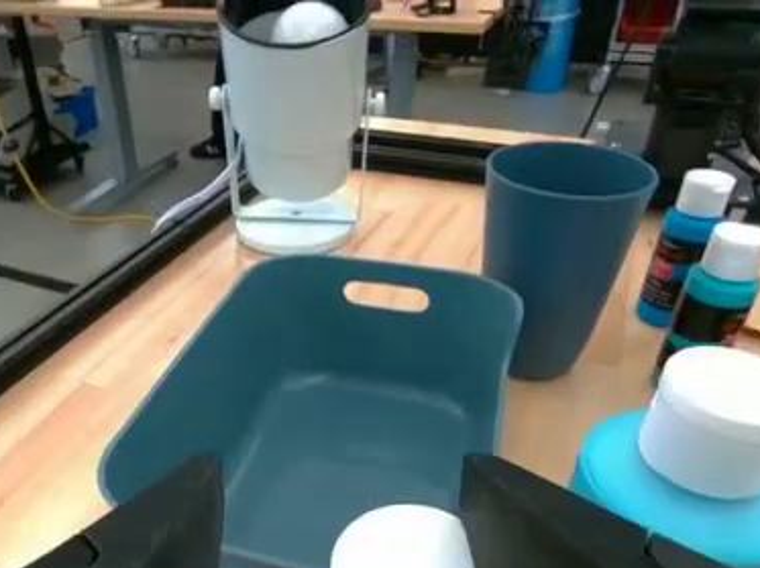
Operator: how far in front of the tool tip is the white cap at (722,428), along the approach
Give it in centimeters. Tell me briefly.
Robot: Around 2.4 cm to go.
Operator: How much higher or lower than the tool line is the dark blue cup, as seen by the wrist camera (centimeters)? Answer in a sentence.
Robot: Shift 1.0 cm up to line up.
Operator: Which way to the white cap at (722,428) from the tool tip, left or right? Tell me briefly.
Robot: Should be right.
